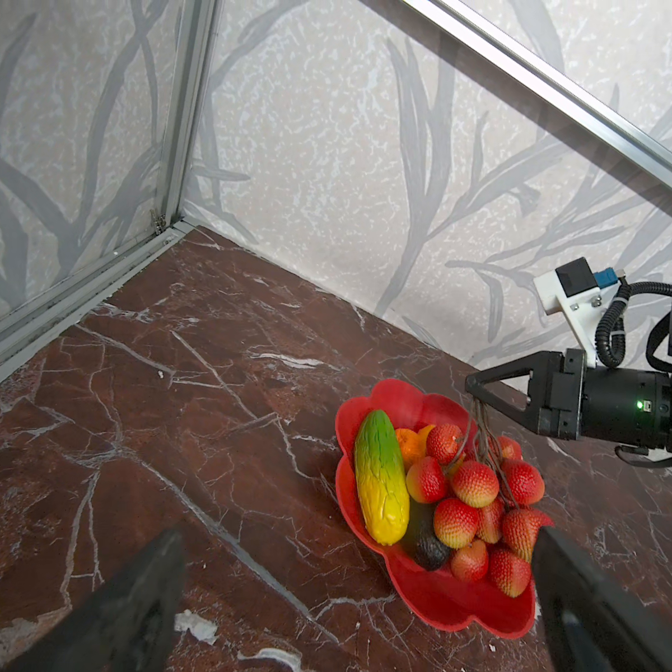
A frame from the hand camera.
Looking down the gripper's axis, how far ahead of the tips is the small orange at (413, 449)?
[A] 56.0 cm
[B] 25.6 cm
[B] 25.6 cm
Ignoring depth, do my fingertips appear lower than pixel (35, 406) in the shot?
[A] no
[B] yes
[B] yes
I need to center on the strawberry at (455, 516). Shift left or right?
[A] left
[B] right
[B] right
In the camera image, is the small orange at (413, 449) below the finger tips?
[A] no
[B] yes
[A] no
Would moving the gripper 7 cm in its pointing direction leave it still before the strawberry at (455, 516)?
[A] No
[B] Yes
[B] Yes
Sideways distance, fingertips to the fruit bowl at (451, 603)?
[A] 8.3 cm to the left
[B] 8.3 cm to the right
[B] 8.3 cm to the right
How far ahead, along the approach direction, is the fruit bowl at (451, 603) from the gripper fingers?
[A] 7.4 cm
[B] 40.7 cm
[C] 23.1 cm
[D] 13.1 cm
[D] 13.1 cm
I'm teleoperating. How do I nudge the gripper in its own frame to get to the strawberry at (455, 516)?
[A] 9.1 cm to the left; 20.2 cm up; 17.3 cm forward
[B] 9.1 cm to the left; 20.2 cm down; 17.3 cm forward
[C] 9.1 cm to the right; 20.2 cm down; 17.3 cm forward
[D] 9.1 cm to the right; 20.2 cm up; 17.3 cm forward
[C] 9.1 cm to the right; 20.2 cm down; 17.3 cm forward
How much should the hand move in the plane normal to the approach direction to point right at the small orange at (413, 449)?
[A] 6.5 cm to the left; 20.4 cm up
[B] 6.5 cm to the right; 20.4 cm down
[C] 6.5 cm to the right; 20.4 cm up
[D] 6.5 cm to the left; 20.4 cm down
[B] 6.5 cm to the right; 20.4 cm down
